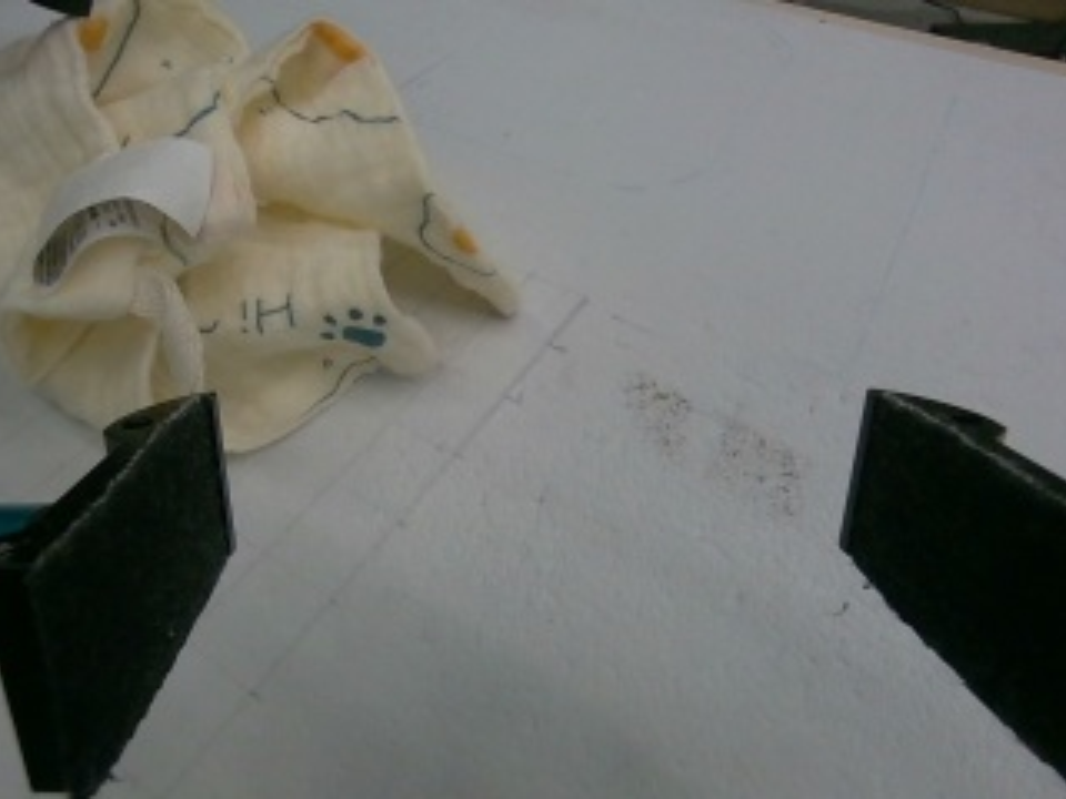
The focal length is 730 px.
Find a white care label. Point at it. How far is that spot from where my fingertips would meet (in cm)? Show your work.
Where the fingertips would meet: at (516, 441), depth: about 11.2 cm
White care label: at (134, 194), depth: about 15.6 cm
Ahead = object depth - fingertip depth = 15.6 - 11.2 = 4.4 cm
Right of the fingertips: about -7.9 cm
Down from the fingertips: about -5.1 cm
Distance = sqrt(ahead^2 + right^2 + down^2) = sqrt(4.4^2 + (-7.9)^2 + (-5.1)^2) = 10.4 cm
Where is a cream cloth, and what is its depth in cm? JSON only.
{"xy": [244, 311], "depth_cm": 18.0}
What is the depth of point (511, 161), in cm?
27.4
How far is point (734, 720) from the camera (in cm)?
13.9
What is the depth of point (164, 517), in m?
0.083
